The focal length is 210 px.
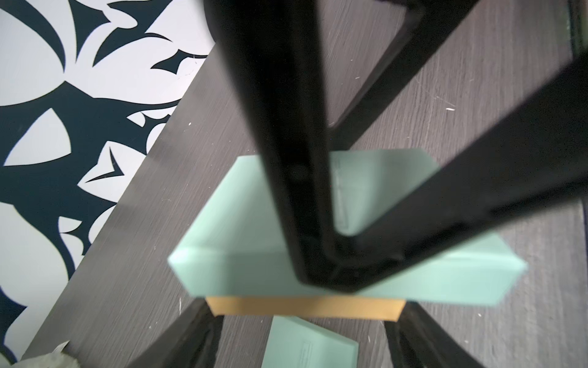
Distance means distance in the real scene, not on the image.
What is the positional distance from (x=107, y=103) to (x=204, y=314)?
60.7 centimetres

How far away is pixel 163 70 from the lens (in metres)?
0.557

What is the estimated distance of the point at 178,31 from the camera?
576 mm

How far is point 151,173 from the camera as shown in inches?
18.67

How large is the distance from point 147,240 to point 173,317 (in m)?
0.159

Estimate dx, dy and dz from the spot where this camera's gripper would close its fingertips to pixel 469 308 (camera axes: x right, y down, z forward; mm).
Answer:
(137, 49, 71)

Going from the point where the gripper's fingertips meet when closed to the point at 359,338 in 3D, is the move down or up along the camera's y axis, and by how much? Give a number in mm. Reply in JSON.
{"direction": "down", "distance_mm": 88}

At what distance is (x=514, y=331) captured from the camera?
0.151 metres

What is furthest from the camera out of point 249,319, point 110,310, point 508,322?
point 110,310

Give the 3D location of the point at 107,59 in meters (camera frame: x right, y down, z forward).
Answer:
(-0.437, -0.248, 0.464)

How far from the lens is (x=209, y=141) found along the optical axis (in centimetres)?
42.6

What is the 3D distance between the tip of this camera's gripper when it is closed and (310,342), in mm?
119

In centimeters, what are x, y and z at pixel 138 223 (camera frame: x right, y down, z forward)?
(-32.3, 8.7, 41.1)

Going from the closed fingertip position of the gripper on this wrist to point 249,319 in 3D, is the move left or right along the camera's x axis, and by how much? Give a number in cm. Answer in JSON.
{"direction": "left", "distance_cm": 5.8}

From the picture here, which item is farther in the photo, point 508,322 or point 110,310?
point 110,310

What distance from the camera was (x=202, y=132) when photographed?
45.3 centimetres

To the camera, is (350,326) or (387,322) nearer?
(387,322)

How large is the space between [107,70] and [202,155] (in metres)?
0.308

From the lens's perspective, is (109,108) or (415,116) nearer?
(415,116)

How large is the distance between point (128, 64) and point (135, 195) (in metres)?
0.298

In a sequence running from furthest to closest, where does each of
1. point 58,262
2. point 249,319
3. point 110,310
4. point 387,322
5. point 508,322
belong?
point 58,262 > point 110,310 > point 249,319 > point 508,322 > point 387,322

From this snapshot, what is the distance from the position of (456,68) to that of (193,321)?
0.345 m

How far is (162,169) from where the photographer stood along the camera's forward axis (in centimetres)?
46.1

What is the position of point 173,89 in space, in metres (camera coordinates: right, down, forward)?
(-0.358, -0.234, 0.583)

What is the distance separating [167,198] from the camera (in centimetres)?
40.5

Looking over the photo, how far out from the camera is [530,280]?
159mm

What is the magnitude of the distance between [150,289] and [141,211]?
173 mm
